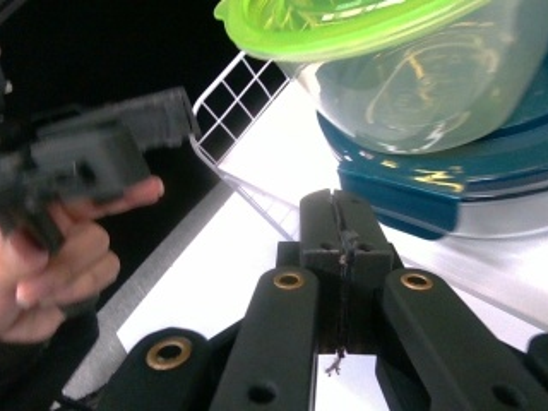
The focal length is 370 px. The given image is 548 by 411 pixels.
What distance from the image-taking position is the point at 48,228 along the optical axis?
20.3cm

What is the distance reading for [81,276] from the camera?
9.13 inches

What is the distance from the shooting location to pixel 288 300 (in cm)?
6.7

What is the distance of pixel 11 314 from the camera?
232 mm

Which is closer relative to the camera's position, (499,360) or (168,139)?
(499,360)

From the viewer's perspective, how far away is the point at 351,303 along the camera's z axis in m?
0.08

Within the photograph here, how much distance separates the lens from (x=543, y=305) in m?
0.29

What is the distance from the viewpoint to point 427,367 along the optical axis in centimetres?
5.5

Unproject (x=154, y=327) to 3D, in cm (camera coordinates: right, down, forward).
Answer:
(-16.9, 17.5, 54.1)

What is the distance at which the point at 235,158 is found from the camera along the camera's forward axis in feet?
1.02

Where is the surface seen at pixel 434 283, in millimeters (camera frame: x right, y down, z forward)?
(31, 15, 71)

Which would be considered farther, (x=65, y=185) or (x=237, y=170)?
(x=237, y=170)

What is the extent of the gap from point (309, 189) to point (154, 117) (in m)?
0.11

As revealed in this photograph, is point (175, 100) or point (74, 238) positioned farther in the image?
point (74, 238)

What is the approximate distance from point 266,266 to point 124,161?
362 mm

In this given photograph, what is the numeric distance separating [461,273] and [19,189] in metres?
0.34

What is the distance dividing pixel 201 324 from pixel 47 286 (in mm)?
306

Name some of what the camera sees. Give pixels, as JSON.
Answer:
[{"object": "green-lidded tub", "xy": [411, 69]}]
